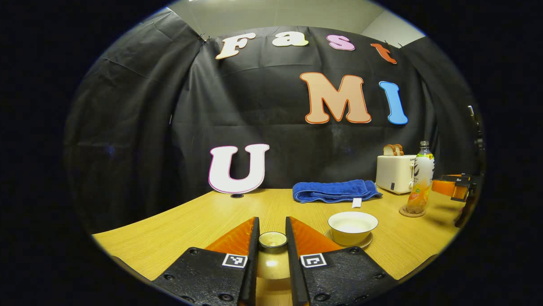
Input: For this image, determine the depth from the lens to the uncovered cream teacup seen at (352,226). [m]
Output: 0.196 meters
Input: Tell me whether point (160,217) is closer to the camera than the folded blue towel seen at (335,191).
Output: yes
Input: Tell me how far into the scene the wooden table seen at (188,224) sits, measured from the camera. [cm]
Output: 27.7 centimeters
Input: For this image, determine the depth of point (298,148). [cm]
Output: 73.3 centimeters
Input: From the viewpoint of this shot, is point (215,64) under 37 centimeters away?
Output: no
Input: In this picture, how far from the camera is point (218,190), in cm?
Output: 61.4 centimeters
